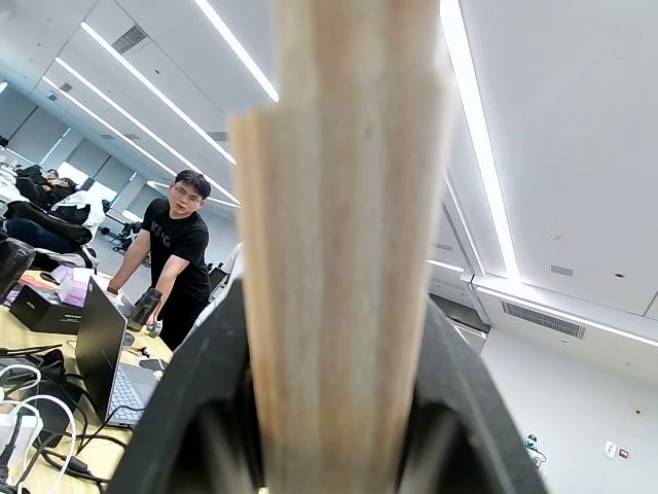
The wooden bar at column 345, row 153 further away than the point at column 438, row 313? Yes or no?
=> no
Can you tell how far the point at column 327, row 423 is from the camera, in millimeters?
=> 61 millimeters
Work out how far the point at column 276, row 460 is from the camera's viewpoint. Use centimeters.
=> 6.5 centimeters
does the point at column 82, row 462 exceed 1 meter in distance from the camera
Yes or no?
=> no
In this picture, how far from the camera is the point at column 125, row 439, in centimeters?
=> 68.2 centimeters
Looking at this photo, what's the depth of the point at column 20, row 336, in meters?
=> 0.836 meters
